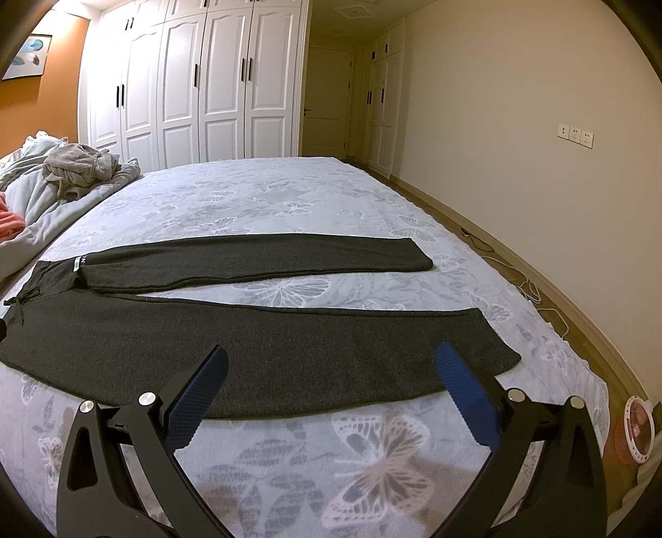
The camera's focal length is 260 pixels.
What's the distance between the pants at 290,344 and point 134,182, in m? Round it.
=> 1.46m
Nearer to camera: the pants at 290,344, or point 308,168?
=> the pants at 290,344
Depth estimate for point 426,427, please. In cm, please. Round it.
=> 19cm
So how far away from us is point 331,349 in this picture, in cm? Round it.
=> 27cm
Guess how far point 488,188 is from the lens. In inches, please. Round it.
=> 61in
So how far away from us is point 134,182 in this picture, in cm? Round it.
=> 108cm
